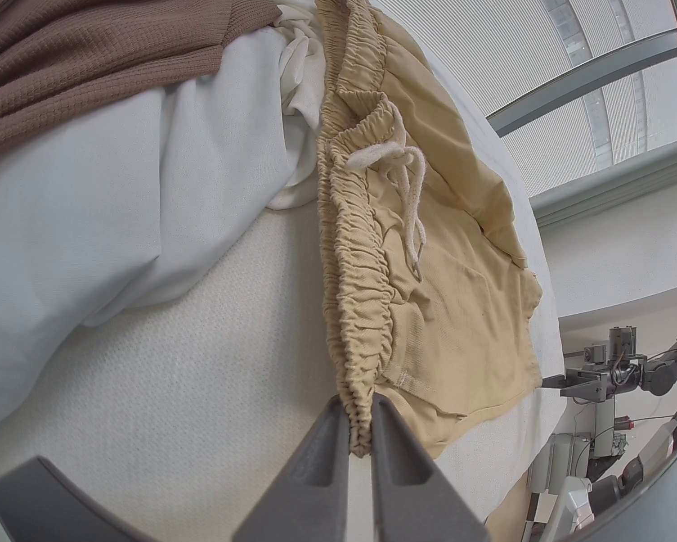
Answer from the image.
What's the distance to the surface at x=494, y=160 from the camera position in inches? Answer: 21.9 inches.
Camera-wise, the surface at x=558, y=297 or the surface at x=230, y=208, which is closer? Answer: The surface at x=230, y=208.
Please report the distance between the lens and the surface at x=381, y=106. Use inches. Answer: 4.3 inches.
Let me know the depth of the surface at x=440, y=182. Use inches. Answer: 7.9 inches.
